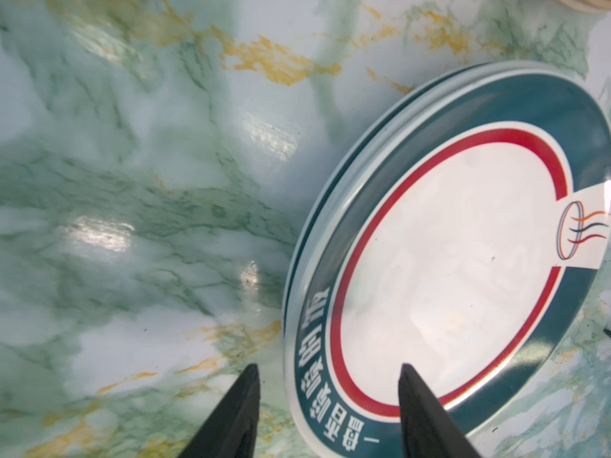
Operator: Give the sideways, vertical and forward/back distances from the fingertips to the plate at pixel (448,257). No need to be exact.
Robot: right 6 cm; up 1 cm; forward 5 cm
